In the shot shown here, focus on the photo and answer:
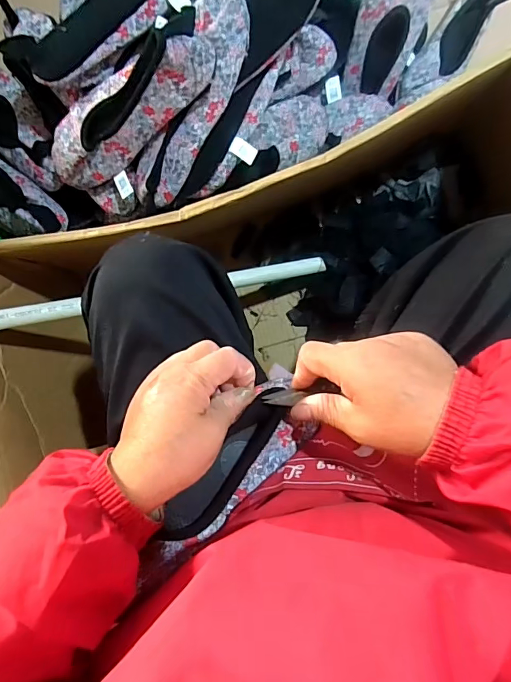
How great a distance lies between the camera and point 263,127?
2.123 feet

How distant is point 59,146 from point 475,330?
559 millimetres

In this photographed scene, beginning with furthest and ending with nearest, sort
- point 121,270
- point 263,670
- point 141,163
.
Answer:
point 141,163
point 121,270
point 263,670

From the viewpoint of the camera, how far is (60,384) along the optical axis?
2.277 feet

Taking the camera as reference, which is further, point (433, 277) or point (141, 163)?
point (141, 163)

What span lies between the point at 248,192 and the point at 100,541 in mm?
423

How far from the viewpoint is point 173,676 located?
0.182 metres

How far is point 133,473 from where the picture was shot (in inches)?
10.95

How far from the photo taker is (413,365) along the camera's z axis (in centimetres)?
29.0

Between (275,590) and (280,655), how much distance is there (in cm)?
3.6

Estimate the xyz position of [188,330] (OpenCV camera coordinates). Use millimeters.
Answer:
(-58, -8, 377)

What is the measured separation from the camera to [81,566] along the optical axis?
0.248 metres

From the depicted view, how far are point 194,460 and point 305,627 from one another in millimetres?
127

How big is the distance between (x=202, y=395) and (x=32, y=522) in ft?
0.444

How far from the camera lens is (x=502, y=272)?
43.6cm

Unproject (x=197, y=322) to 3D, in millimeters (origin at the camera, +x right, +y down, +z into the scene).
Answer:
(-50, -14, 380)

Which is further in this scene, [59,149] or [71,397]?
[71,397]

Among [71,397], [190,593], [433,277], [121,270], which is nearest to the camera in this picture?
[190,593]

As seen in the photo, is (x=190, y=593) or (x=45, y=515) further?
(x=45, y=515)

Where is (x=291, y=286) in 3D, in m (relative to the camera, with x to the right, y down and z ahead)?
(0.062, -0.092, 0.808)

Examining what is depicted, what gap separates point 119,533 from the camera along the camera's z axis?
0.263 m

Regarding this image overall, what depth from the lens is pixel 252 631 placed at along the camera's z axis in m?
0.192

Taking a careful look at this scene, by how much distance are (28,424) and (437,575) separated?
590 millimetres
